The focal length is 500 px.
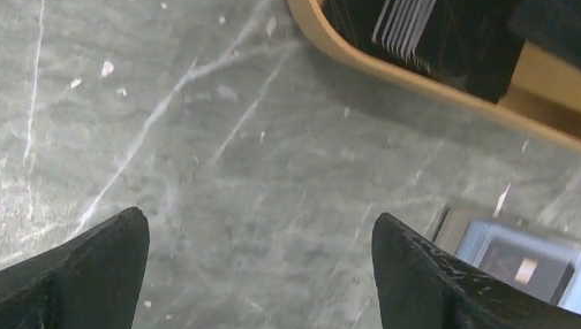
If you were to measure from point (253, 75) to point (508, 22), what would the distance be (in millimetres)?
104

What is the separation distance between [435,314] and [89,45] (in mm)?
161

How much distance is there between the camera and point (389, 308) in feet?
0.41

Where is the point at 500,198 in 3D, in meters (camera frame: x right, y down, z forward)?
(0.103, 0.017, 0.246)

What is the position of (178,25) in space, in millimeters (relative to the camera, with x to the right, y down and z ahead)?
(-44, -55, 195)

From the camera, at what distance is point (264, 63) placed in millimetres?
206

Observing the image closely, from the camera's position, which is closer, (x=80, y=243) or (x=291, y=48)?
(x=80, y=243)

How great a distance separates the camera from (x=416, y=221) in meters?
0.24

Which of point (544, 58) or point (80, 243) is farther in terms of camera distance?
point (544, 58)

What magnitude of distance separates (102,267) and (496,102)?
0.539 ft

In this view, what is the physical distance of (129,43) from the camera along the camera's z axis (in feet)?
0.63

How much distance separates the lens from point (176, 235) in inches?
8.40

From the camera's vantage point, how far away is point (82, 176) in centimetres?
19.9

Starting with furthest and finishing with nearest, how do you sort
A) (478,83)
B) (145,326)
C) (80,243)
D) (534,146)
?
(534,146)
(145,326)
(478,83)
(80,243)

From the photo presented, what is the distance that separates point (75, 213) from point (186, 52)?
0.262 feet

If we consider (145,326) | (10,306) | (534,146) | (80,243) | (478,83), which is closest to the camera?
(10,306)

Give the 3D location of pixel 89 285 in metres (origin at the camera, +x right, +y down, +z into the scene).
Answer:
(-0.042, 0.025, 0.103)

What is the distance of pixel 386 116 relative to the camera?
8.79 inches

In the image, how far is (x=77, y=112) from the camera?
0.635 feet

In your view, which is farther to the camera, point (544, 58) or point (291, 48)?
point (544, 58)

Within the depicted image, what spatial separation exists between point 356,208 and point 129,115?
0.11 metres

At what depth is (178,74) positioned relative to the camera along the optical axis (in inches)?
7.84
